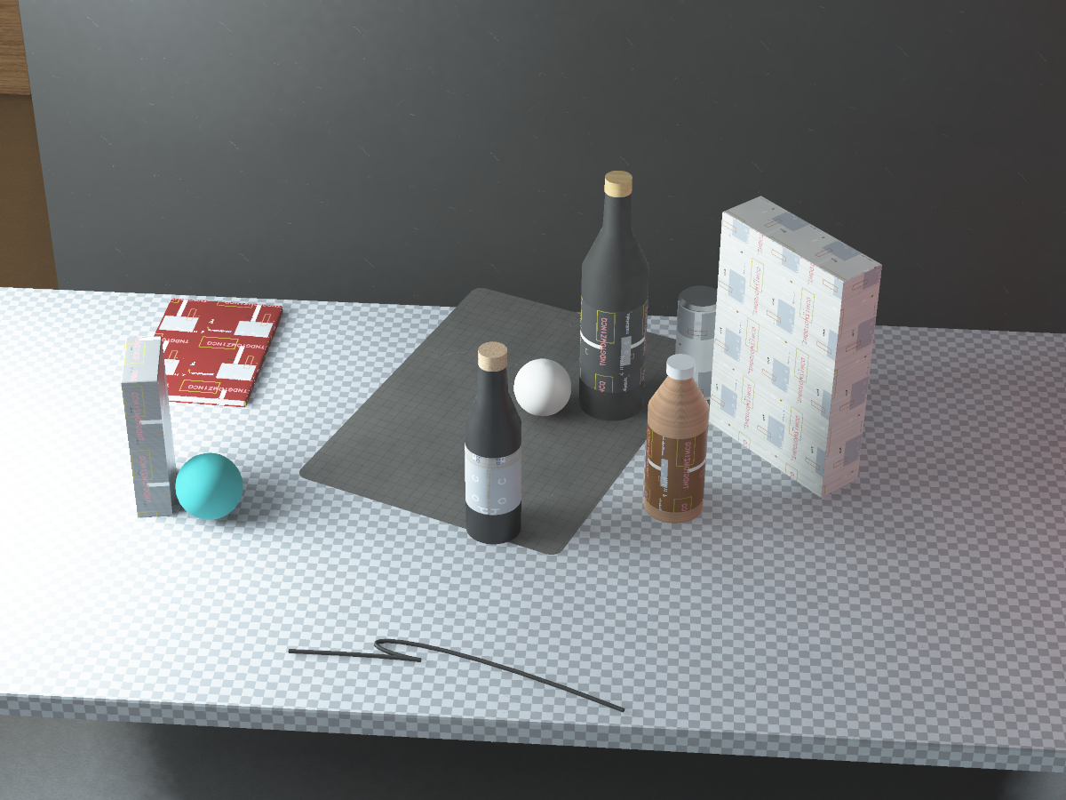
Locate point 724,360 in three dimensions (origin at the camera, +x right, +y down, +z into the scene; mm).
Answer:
(216, -45, 2457)

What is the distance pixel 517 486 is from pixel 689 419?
0.196 m

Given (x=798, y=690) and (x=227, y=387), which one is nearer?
(x=798, y=690)

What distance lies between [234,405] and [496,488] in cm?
40.8

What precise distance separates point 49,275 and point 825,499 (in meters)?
2.102

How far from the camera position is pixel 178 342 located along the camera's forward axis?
8.643 feet

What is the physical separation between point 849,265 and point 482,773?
1.069 meters

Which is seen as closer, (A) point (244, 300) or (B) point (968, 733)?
(B) point (968, 733)

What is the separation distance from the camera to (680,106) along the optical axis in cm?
285.3

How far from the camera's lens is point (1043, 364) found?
2.627 meters

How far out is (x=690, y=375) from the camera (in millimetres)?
2283

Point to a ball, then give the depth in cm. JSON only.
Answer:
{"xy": [209, 486], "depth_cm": 232.2}

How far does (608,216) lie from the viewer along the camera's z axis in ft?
7.865

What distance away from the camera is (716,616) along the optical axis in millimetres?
2243

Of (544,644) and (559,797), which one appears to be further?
(559,797)

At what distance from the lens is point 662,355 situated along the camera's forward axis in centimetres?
263.7

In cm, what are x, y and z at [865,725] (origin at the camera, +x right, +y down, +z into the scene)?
(32.3, 31.6, 211.2)

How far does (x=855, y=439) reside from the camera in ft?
7.861
